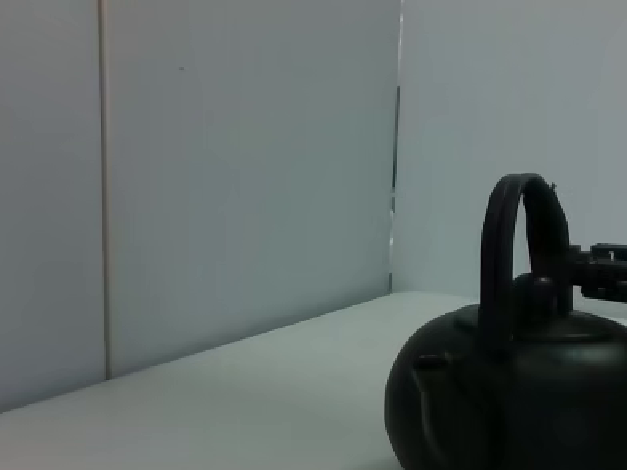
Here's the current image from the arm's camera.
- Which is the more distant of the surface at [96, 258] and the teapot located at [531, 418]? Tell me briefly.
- The farther one is the surface at [96, 258].
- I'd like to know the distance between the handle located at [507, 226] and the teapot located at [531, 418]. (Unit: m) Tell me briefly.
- Close to 0.08 metres.
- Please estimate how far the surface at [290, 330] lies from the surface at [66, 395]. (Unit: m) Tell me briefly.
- The distance is about 0.24 metres.
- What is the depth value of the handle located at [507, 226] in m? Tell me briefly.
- Roughly 0.42 metres.
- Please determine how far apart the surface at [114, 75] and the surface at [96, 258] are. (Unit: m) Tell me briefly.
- That's roughly 0.12 metres.
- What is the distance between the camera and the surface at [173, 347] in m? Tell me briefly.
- Looks like 0.71 metres.
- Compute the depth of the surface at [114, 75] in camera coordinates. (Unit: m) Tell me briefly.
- That's 0.63 metres.
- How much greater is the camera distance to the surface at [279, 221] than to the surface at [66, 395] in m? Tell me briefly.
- By about 0.19 metres.
